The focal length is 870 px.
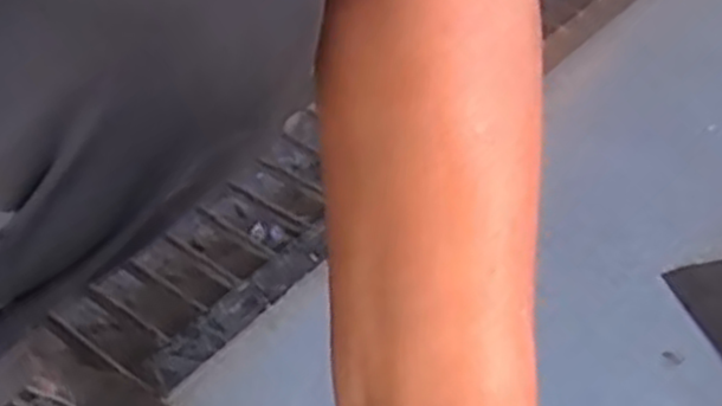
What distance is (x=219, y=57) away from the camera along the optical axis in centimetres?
24.9

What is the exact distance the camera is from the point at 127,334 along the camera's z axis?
66.5 centimetres

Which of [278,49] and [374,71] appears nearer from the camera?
[278,49]

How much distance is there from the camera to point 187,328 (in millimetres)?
669

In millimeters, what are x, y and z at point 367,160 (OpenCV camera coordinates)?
(2, -14, 280)

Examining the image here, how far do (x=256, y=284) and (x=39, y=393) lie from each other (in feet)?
0.677

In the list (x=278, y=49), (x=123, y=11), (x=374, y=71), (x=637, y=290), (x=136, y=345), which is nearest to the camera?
(x=123, y=11)

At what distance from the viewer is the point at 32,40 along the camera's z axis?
22.9 cm

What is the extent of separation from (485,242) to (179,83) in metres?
0.100

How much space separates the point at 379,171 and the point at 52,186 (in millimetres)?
100

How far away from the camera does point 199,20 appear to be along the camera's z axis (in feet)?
0.792

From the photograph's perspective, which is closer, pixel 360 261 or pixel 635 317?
pixel 360 261

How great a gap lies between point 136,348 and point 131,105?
0.447 m

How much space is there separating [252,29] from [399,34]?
59 mm

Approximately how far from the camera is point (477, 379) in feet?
0.778

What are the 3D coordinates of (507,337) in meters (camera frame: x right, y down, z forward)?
(0.040, 0.037, 0.245)

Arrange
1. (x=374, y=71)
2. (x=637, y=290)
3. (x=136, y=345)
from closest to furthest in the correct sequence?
(x=374, y=71) → (x=136, y=345) → (x=637, y=290)

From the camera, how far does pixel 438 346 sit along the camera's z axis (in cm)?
24.4

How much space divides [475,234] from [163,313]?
47.3cm

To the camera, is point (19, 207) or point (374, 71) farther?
point (374, 71)

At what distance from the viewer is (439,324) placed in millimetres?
247

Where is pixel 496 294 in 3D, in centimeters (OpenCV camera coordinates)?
(3.8, 2.6, 25.0)

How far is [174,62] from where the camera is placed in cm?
24.3
